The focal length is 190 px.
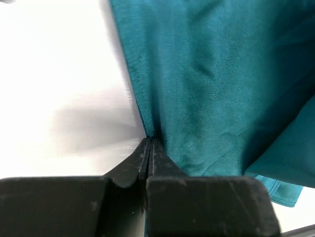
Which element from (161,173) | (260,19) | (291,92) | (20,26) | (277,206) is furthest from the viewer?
(277,206)

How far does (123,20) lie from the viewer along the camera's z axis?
0.359 feet

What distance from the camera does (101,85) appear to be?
134 millimetres

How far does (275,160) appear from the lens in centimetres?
18.4

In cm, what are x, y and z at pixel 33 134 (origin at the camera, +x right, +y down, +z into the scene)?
(-8.6, 0.9, 13.2)

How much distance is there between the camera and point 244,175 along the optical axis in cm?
20.3

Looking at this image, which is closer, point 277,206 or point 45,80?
point 45,80

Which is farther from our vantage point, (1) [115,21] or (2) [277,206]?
(2) [277,206]

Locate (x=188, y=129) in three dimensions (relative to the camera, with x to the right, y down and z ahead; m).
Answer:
(0.024, 0.007, 0.154)

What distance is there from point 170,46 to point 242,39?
0.182ft

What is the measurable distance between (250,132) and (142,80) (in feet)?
0.379

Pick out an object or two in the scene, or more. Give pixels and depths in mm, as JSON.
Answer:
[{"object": "cloth", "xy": [173, 111], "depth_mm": 142}]

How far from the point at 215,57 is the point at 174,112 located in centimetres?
4.8

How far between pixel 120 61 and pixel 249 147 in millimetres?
143

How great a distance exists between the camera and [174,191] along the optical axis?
0.032m

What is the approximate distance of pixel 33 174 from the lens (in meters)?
0.143

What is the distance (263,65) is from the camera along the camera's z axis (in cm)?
15.4

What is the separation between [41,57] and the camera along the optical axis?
0.377ft
